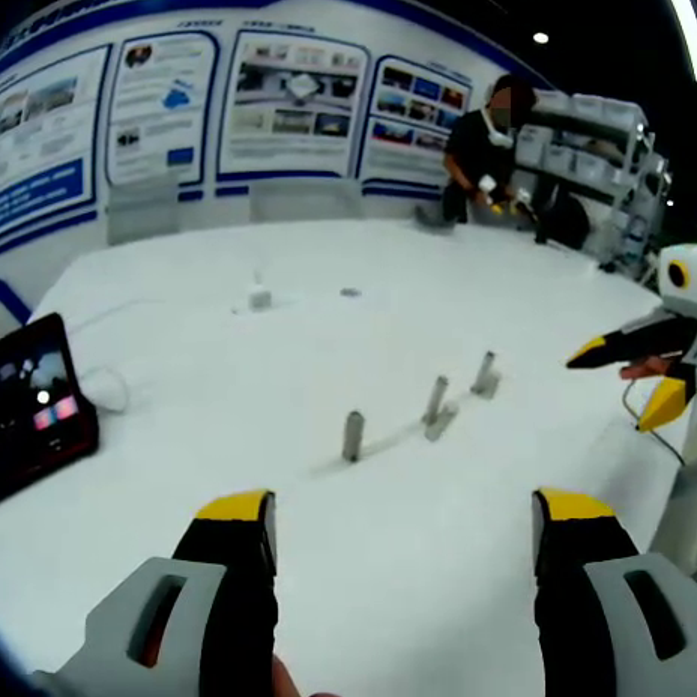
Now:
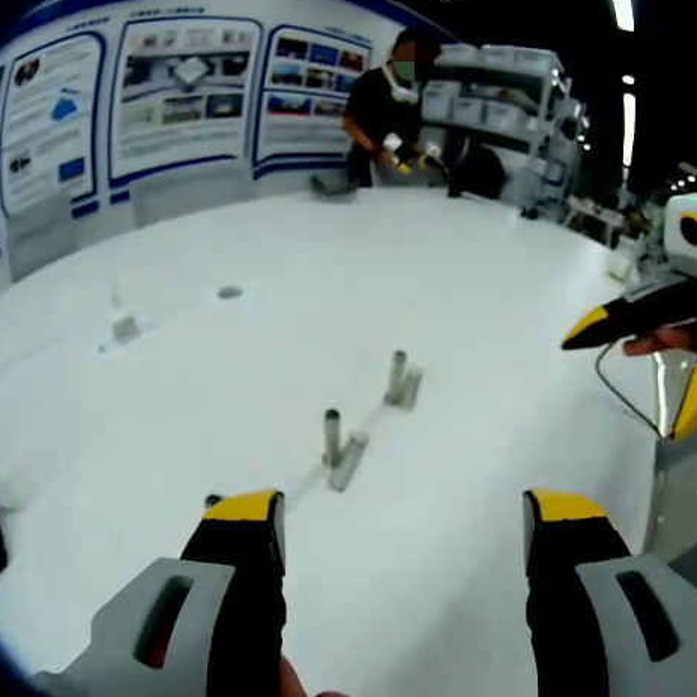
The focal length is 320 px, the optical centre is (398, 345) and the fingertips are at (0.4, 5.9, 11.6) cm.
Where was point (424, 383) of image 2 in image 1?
[502, 384]
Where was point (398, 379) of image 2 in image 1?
[484, 375]
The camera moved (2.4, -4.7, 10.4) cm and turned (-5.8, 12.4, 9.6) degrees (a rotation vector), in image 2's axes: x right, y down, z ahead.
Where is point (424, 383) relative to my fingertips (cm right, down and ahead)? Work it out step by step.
In image 1: (502, 384)
Lens distortion: small
Without the rotation = (502, 384) rotated by (5.8, -12.4, -9.6) degrees = (431, 339)
Parallax in y = 339 - 383 = -44 px
Pixels from centre = 339 - 345 = -6 px
Depth = (focal length · move down - pixels from centre · move ahead) / parallax = (320 · (-4.7) - (-6) · 10.4) / (-44) = (-1504 - (-62.4)) / (-44) = -1441.6 / (-44) = 32.8 cm
Right of the camera = (x - centre x) · depth / focal length = (424 - 398) · 32.8 / 320 = 2.7 cm
Down from the camera = (y - centre y) · depth / focal length = (383 - 345) · 32.8 / 320 = 3.9 cm
From the fingertips = (right, down, depth) - fingertips = (2.7, 3.9, 32.8) - (0.4, 5.9, 11.6) = (2.3, -2.0, 21.2) cm
Would the fingertips close on that exact spot? no
